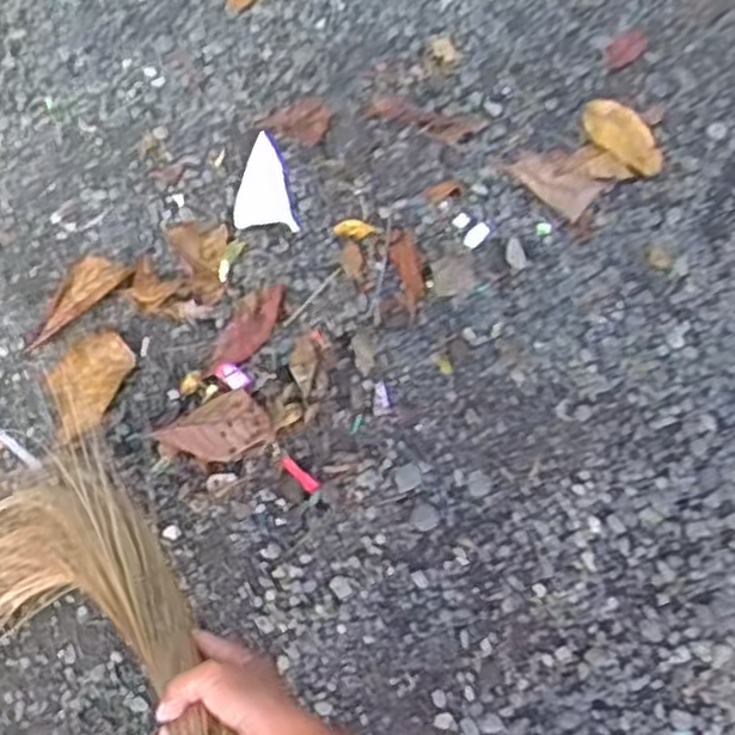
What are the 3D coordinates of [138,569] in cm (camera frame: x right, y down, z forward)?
(-19.8, 17.4, 72.7)

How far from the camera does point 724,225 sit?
1621 mm

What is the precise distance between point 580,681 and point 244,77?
1.132 metres

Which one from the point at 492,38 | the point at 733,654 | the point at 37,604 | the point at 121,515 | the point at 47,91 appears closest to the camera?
the point at 121,515

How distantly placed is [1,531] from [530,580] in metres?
0.759

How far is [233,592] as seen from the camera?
1.206 meters

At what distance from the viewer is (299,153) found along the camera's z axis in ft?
4.930

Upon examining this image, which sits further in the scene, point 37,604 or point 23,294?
point 23,294

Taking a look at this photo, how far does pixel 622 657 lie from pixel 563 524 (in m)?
0.197

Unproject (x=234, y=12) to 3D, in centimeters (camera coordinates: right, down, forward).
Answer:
(-25.3, -66.4, 161.8)

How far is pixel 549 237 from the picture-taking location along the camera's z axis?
1.532 m

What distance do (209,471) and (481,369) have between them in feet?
1.498

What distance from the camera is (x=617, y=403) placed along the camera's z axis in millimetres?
1423

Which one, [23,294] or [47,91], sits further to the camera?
[47,91]

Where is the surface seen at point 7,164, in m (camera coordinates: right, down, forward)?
(-0.616, -0.347, 1.427)

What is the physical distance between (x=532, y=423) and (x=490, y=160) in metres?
0.481

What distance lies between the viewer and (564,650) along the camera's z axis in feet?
4.118

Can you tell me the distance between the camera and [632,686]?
4.105ft

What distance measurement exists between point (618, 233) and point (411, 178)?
0.366 meters

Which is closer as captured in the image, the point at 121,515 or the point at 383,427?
the point at 121,515

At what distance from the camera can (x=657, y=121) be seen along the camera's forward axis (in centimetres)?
164.7

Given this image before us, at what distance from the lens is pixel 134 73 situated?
1535 mm

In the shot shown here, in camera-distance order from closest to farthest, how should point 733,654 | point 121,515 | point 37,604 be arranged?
point 121,515 < point 37,604 < point 733,654
